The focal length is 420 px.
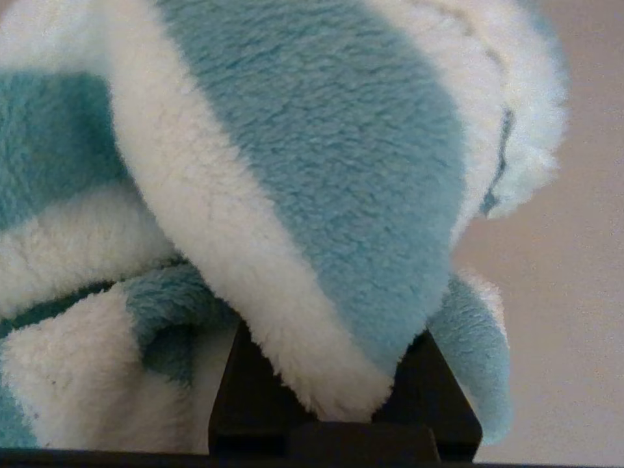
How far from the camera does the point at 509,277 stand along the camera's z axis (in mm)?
181

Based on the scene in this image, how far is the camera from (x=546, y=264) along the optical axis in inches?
7.27

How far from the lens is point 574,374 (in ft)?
0.538

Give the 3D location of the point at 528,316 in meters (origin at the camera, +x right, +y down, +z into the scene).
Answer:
(0.085, 0.033, 0.173)

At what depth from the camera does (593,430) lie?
0.508 feet

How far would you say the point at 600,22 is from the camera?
0.261m

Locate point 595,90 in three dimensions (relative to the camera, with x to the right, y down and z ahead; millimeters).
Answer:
(149, -76, 235)

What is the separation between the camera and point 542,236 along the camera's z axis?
191 mm

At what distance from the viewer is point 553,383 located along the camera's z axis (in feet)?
0.530

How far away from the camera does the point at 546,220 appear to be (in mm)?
195

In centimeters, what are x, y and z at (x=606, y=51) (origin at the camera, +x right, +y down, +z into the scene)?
(16.4, -10.2, 24.9)

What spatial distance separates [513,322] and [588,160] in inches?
3.83

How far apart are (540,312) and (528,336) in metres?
0.012

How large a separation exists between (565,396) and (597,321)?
3.6 cm

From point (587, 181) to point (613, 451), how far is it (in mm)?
116

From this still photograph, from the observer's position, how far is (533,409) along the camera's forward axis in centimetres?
15.7
